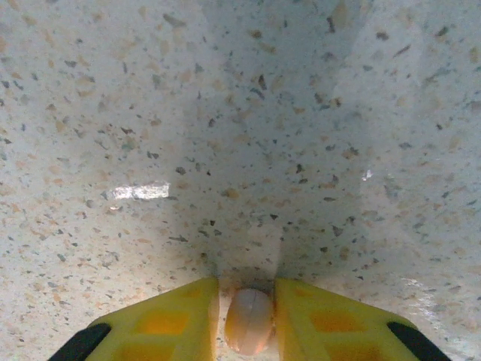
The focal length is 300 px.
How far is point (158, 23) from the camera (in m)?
0.058
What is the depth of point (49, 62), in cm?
6.4
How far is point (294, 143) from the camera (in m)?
0.067
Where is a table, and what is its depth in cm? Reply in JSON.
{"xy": [150, 113], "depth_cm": 6.7}
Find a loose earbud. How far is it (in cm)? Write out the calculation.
Pixel: (249, 320)
Endpoints: (226, 317), (272, 326)
Apparent span = √((272 - 226)² + (326 - 317)²) = 47 px
True span ≈ 1.4 cm
Depth = focal length · true span / apparent span = 300 · 1.4 / 47 = 8.9 cm
